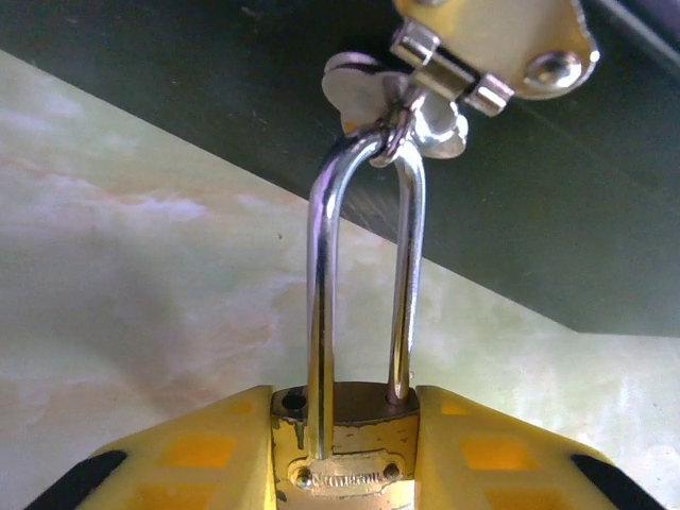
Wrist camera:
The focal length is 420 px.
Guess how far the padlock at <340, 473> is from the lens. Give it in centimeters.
Approximately 7.5cm.
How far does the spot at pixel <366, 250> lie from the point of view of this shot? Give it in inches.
Approximately 4.7in.
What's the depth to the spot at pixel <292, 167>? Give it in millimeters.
Approximately 99mm.
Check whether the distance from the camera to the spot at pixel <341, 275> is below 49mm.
No.
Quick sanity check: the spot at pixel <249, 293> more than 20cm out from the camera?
No.
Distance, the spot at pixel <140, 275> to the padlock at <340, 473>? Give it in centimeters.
Approximately 6.2cm.
